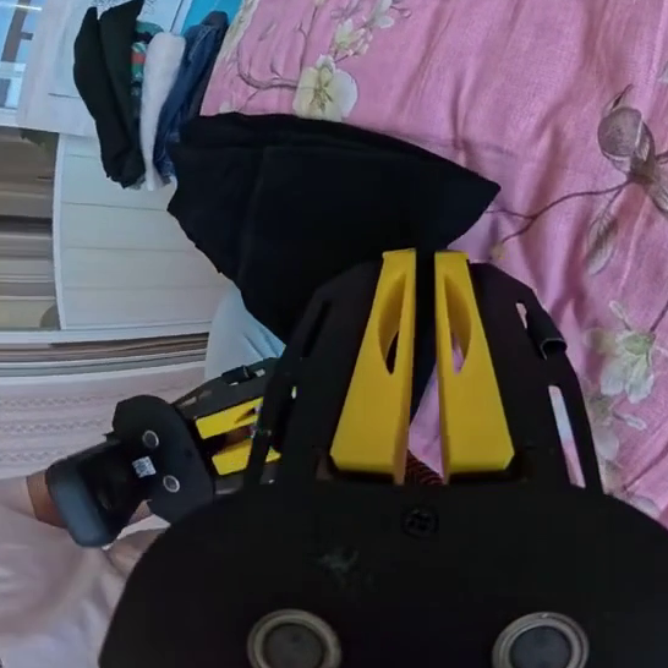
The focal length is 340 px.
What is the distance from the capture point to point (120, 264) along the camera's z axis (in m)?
1.291

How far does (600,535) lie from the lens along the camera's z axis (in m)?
0.040

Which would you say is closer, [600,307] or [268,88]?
[600,307]

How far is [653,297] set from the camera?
0.102 m

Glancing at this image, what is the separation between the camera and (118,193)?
1.113 meters

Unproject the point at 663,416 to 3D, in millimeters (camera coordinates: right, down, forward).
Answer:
(138, 47, 105)

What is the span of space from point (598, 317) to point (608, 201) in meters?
0.054

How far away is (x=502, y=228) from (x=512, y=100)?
71mm

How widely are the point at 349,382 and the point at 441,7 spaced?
23.9cm

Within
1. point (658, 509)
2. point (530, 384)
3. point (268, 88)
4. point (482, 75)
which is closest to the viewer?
point (530, 384)

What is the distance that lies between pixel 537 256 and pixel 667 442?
111mm

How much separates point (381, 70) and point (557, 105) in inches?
5.31

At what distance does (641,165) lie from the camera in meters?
0.092

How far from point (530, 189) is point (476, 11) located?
0.125 meters

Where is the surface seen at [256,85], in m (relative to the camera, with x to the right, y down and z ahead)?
(-0.110, -0.284, 0.340)

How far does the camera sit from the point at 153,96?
51.0cm

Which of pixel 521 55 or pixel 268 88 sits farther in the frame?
pixel 268 88

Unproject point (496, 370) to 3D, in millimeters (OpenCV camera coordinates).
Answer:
(36, 9, 73)

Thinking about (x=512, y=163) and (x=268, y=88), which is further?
(x=268, y=88)

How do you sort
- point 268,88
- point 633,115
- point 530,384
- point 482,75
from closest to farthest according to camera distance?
1. point 530,384
2. point 633,115
3. point 482,75
4. point 268,88

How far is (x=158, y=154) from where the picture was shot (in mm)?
597

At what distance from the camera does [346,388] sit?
7.8 centimetres

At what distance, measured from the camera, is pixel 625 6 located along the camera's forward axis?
0.069 metres
